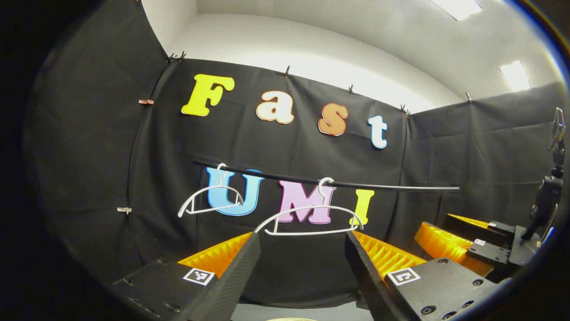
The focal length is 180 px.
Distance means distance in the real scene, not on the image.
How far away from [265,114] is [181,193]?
2.173ft

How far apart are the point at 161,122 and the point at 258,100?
0.59 meters

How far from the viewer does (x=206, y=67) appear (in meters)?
0.90

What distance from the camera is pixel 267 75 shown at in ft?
3.09

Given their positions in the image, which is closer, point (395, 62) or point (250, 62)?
point (250, 62)

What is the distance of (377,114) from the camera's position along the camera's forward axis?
3.203 feet

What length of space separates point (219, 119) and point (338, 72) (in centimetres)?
87.1

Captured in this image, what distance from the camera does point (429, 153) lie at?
751 millimetres

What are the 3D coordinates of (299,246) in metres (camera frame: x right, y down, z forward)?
(0.071, 0.548, 0.909)

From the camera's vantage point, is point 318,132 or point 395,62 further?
point 395,62

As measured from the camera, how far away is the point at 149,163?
816 mm

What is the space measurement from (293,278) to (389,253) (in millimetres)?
1065

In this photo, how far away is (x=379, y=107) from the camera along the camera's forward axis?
3.227 feet

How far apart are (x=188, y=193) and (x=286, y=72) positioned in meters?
0.95

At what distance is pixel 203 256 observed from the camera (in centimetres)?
9.2

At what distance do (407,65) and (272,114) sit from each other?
1.52 m

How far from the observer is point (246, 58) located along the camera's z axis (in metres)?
0.99

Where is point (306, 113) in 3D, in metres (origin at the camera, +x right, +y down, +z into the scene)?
(0.115, -0.295, 0.964)

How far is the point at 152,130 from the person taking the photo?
2.716ft

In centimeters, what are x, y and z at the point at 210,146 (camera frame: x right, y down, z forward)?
(-38.5, -7.8, 87.5)
